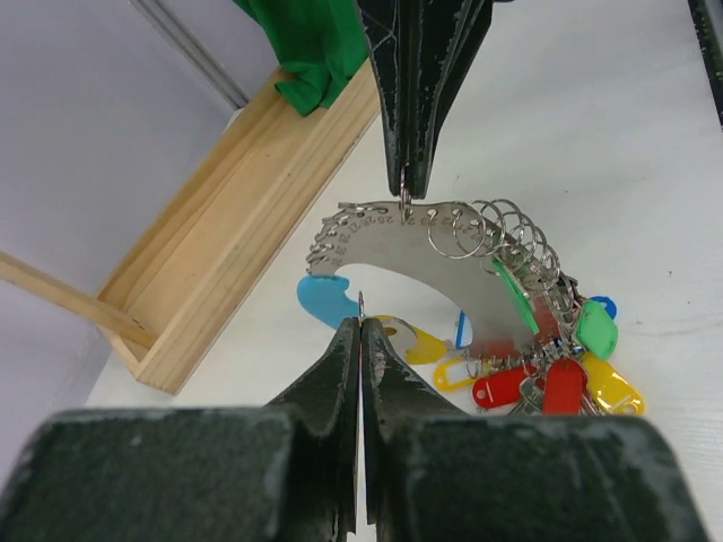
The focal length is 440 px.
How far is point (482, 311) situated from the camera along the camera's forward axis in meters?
0.215

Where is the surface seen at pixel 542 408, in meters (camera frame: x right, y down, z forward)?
(0.099, 0.079, 0.250)

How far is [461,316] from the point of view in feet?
1.126

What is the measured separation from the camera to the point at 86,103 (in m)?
0.642

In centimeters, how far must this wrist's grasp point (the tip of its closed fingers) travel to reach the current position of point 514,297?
8.3

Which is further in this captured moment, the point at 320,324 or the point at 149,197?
the point at 149,197

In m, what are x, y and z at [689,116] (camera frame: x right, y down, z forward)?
(0.248, -0.118, 0.336)

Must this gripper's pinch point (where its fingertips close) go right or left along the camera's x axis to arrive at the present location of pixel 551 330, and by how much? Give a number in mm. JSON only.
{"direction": "right", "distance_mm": 92}

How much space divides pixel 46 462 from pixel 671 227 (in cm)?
35.6

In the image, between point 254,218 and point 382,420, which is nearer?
point 382,420

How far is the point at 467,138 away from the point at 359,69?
177mm

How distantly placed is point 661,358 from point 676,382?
0.015 m

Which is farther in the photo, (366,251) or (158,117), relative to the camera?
(158,117)

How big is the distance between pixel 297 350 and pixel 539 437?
0.403 meters

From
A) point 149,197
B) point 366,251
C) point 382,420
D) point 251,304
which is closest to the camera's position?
point 382,420

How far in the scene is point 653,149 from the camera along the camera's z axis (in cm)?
33.7

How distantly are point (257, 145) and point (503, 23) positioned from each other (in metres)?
0.388

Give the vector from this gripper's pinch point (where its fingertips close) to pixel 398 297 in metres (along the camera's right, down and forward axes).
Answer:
(0.029, 0.005, 0.243)

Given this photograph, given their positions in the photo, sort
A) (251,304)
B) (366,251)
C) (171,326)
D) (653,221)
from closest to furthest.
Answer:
(366,251) → (653,221) → (171,326) → (251,304)

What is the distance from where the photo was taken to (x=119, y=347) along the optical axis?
1.631 ft

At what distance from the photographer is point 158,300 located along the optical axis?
1.960 ft

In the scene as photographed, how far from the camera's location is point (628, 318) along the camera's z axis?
0.283 m

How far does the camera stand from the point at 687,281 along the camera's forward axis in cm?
27.7

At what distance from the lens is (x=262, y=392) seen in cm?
41.7

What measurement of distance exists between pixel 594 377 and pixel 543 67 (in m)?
0.347

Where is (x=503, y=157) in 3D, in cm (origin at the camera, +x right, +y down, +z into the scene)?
(12.7, -10.6, 41.5)

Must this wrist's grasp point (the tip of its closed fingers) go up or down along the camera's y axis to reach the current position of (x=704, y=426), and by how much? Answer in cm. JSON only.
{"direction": "down", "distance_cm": 6.5}
